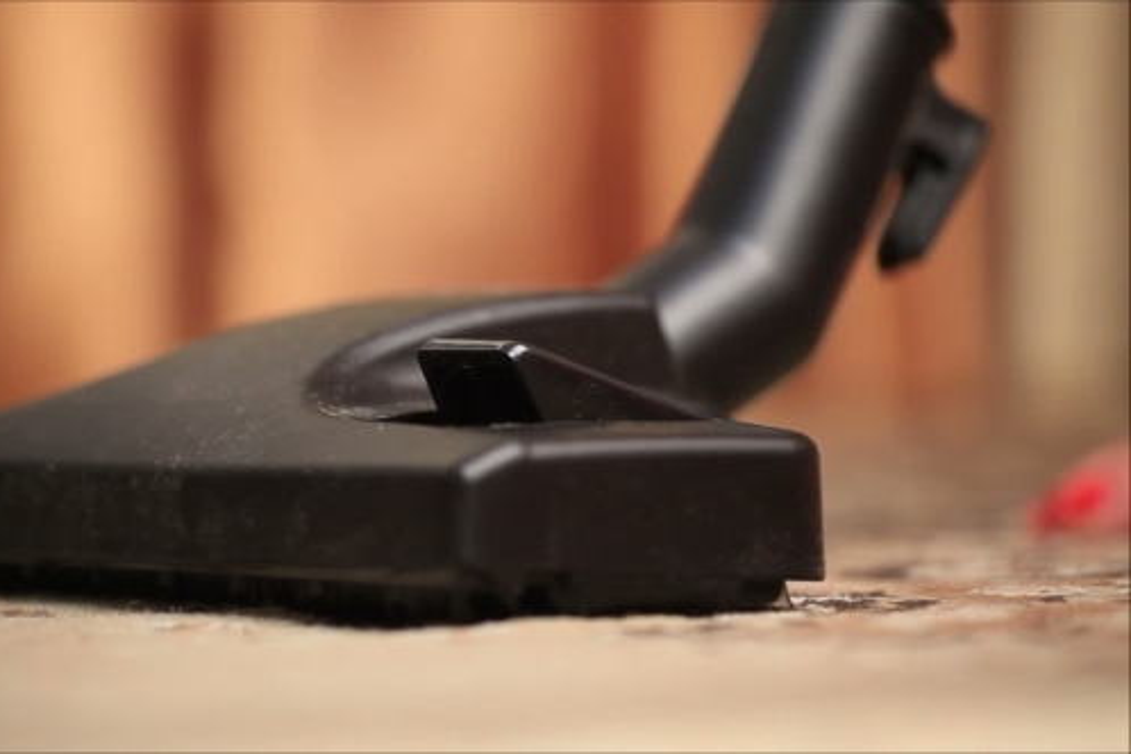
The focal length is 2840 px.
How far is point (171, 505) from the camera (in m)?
0.496
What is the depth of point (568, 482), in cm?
44.5
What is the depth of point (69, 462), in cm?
52.6
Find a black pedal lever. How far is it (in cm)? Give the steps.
Position in the image: (532, 387)
Endpoints: (423, 371), (709, 414)
Apparent span = √((709 − 423)² + (414 − 371)²) = 289 px
True span ≈ 4.8 cm
Depth = focal length × true span / apparent span = 2840 × 4.8 / 289 = 47.2 cm
